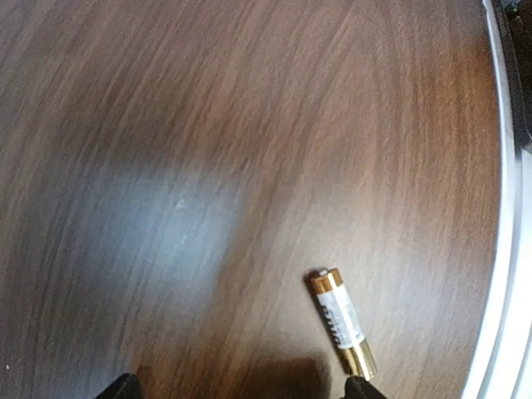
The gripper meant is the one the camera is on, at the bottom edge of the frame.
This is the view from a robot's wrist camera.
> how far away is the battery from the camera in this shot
~10.4 centimeters.
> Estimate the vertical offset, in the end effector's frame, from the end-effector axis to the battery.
1.9 centimeters up.
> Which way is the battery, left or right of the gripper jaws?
Right.
